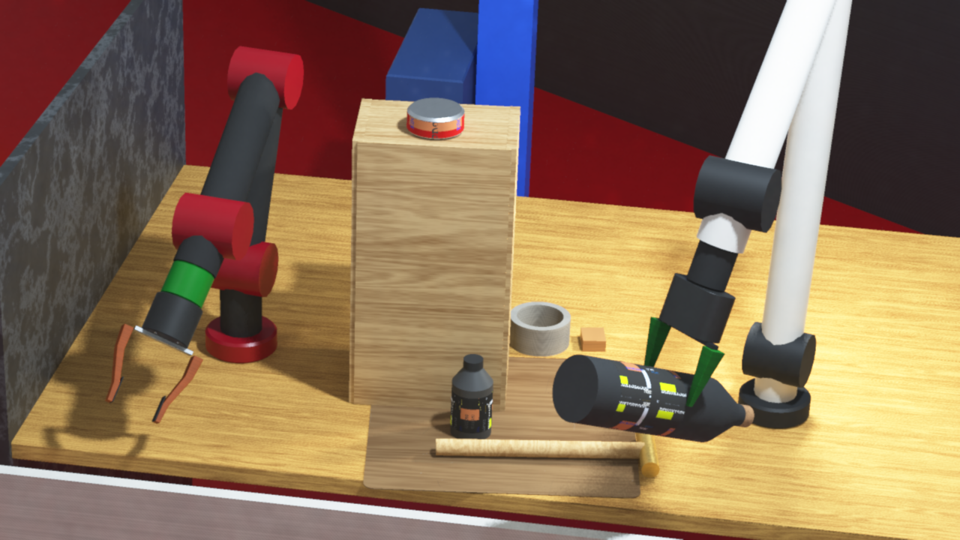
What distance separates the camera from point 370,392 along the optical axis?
379.0 centimetres

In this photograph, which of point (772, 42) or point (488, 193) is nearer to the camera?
point (772, 42)

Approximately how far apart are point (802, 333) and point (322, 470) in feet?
2.49

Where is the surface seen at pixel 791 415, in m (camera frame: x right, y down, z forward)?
(0.476, 0.221, 3.769)

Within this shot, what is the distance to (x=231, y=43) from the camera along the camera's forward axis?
7.42m

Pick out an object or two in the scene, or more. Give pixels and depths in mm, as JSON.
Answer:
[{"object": "can", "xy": [435, 118], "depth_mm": 3602}]

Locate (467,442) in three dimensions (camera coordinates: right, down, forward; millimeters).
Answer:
(-18, 255, 3661)

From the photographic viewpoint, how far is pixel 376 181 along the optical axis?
3.63 meters

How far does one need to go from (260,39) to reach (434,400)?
12.559 feet

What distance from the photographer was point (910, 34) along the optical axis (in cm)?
624.2

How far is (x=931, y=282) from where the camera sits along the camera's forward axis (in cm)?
424.4

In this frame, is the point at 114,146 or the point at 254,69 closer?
the point at 254,69

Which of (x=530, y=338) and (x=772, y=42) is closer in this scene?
(x=772, y=42)

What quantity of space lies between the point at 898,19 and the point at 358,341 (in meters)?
2.89

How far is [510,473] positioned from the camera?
3.63 metres

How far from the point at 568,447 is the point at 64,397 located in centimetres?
78.0

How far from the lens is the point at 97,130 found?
13.000ft

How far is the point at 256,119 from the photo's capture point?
147.44 inches
